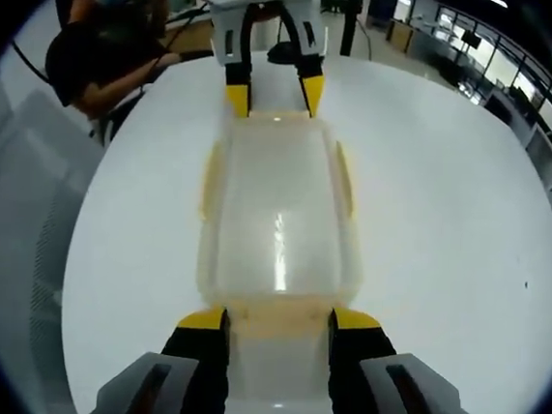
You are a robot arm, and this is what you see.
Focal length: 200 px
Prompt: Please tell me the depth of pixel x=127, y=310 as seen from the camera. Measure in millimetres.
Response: about 112 mm

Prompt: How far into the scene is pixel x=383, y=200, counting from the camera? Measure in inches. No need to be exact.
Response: about 6 in

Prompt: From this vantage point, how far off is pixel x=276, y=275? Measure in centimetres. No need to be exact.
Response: about 13 cm

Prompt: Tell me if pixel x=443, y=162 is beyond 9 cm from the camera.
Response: yes

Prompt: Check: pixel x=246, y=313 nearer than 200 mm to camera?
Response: yes

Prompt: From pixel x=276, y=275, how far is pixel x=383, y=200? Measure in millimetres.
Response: about 109 mm

